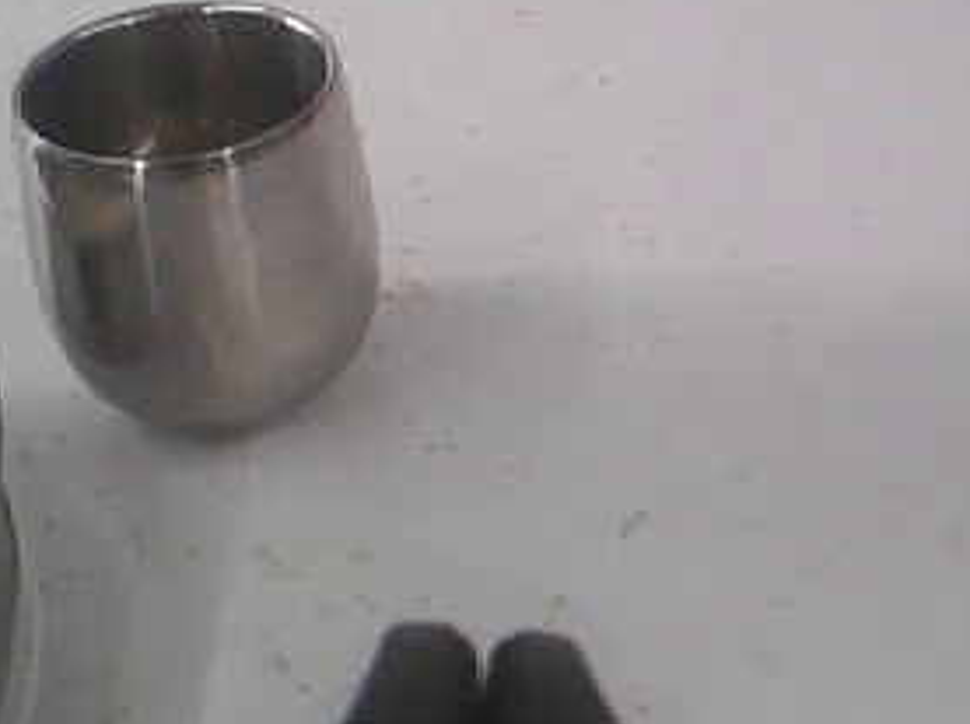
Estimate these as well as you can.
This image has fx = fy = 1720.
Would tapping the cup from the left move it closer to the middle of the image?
yes
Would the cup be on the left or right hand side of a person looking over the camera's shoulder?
left
